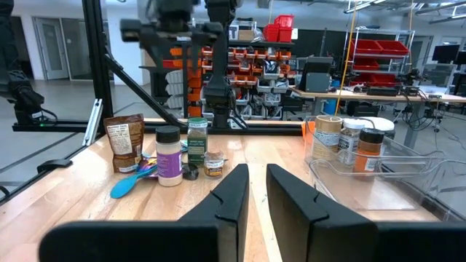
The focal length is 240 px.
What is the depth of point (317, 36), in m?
4.574
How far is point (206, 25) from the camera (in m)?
0.445
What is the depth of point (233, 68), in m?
2.310
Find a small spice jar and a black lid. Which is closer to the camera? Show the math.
Small spice jar: pixel (214, 161), depth ≈ 47.1 cm
Black lid: pixel (167, 133), depth ≈ 41.9 cm
Depths: 41.9 < 47.1
Closer to the camera: black lid
